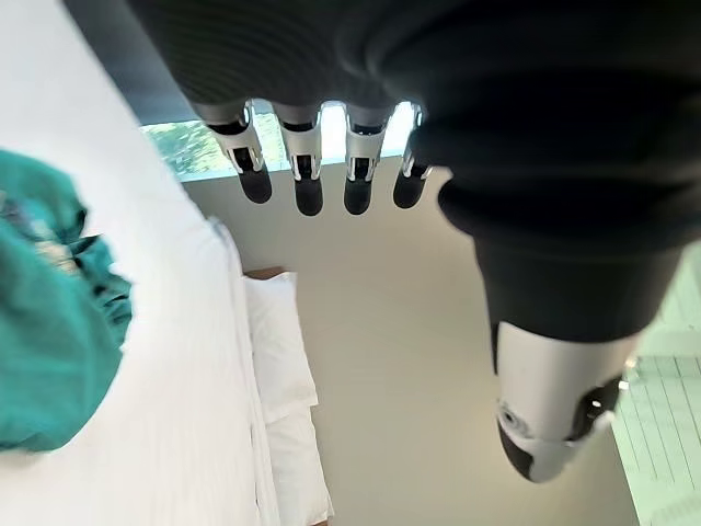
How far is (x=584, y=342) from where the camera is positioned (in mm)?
78

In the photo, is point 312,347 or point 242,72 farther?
point 312,347

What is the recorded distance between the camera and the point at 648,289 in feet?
0.218

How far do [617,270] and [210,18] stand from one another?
9.1 centimetres

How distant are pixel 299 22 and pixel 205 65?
0.085 ft

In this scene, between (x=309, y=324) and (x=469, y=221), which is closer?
(x=469, y=221)

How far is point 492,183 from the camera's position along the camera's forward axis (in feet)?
0.217

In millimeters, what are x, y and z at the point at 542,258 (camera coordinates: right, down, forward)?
(36, -5, 68)

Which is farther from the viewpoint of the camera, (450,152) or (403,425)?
(403,425)

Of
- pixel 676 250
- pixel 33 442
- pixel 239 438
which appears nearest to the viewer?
pixel 676 250

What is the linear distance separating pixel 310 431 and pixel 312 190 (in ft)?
3.570

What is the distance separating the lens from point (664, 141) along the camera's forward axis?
0.051 metres

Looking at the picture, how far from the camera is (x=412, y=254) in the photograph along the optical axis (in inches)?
49.90

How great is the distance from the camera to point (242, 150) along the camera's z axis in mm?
141

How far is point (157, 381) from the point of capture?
1.527 ft

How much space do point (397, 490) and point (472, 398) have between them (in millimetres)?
392

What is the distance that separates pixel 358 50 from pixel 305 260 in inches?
46.38

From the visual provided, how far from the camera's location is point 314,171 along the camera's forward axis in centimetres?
16.6

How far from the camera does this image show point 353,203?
189 millimetres

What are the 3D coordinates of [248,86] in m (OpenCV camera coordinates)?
(-0.026, -0.046, 0.081)

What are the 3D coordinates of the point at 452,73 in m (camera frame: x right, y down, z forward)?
(0.016, -0.035, 0.057)

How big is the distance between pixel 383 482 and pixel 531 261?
4.058 ft

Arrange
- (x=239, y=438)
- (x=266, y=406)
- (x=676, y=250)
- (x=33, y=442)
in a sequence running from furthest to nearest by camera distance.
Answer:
(x=266, y=406) → (x=239, y=438) → (x=33, y=442) → (x=676, y=250)
